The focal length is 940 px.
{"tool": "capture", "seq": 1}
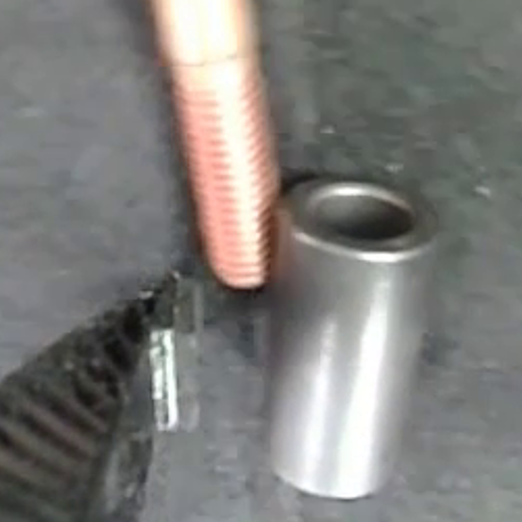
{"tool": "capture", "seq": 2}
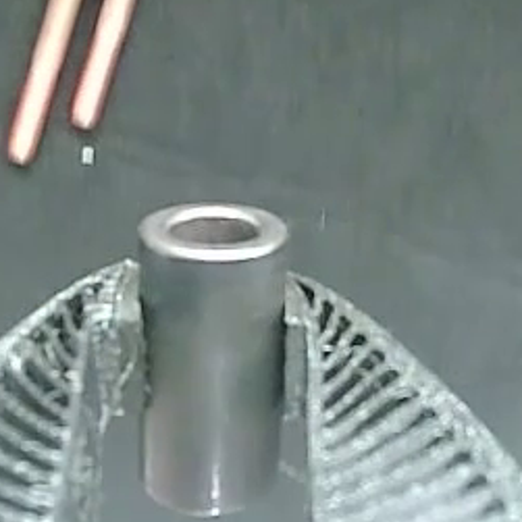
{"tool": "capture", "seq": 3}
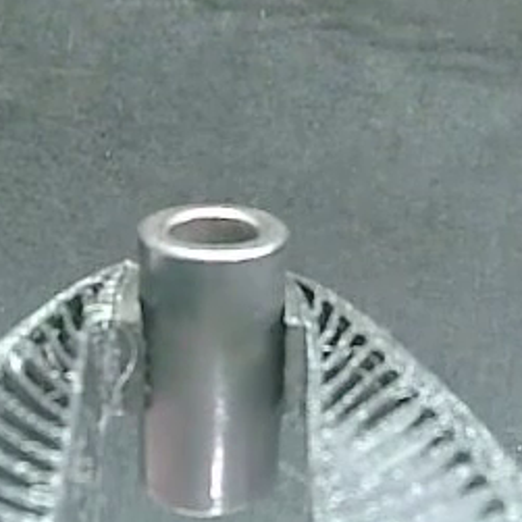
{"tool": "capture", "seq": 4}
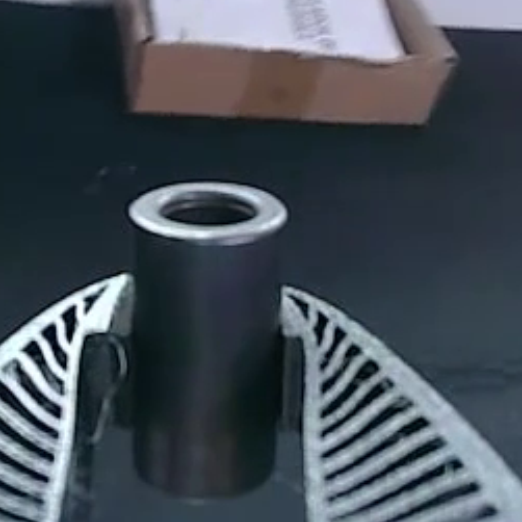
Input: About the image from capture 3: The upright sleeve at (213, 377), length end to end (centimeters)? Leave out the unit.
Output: 4.2
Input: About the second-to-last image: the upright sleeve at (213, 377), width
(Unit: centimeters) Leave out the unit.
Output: 1.9
